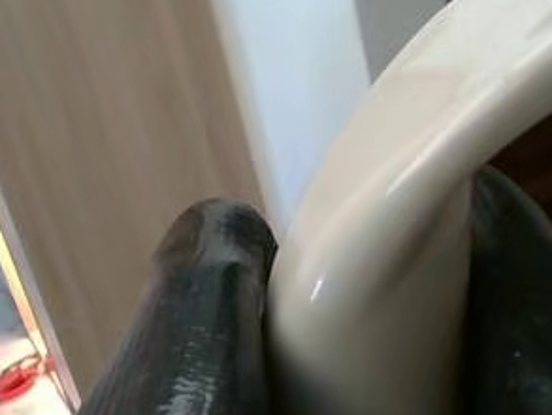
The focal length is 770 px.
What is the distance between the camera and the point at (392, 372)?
0.066 m
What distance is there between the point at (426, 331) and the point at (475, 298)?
0.007 m
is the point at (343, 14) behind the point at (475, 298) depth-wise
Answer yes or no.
yes
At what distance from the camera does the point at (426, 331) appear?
0.065 m
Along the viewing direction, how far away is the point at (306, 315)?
0.067 m
